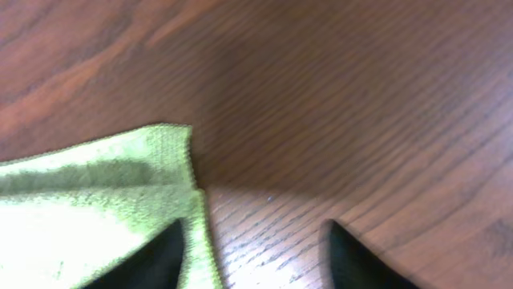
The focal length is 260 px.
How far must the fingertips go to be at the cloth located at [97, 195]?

3.9 inches.

